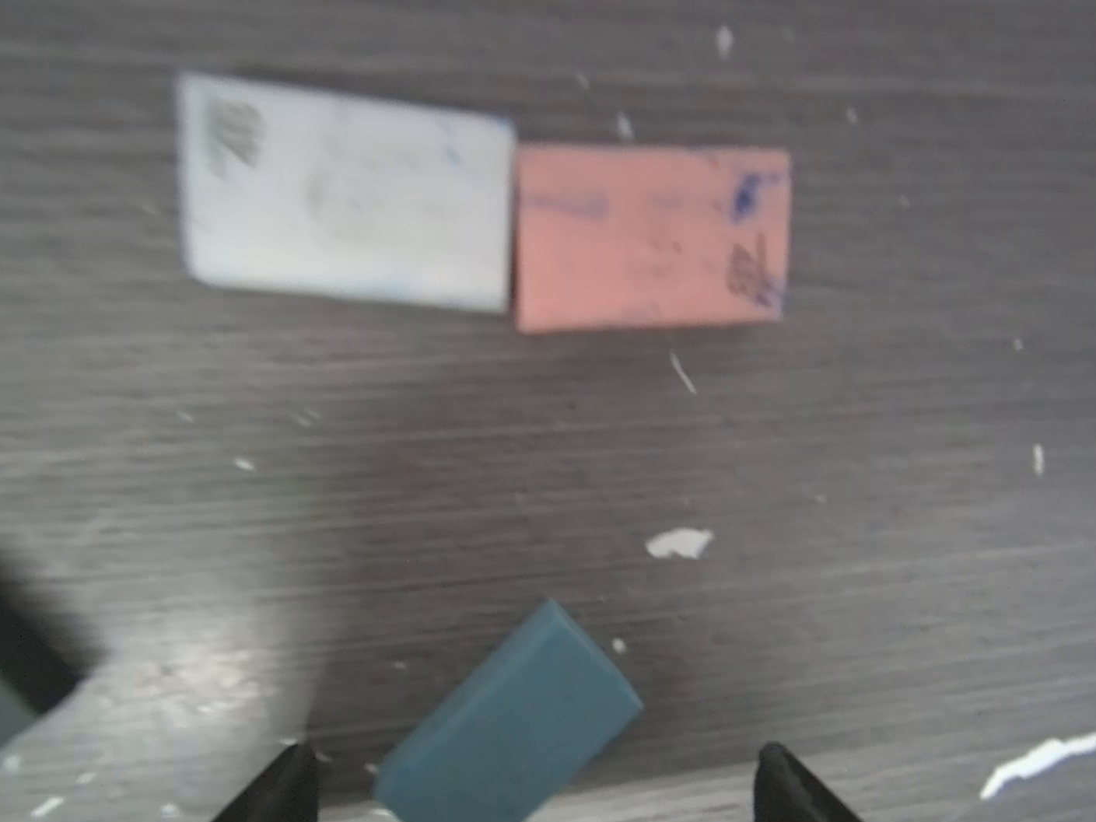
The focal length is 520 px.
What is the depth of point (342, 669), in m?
0.093
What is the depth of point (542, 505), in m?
0.093
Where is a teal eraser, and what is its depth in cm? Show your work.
Pixel: (508, 735)
Edges: (455, 690), (556, 793)
Size in the image = √((556 − 455)² + (793 − 690)²) = 144 px
True size ≈ 2.5 cm
Depth = focal length × true size / size in the image = 520 × 2.5 / 144 = 9.0 cm
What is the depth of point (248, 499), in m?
0.085
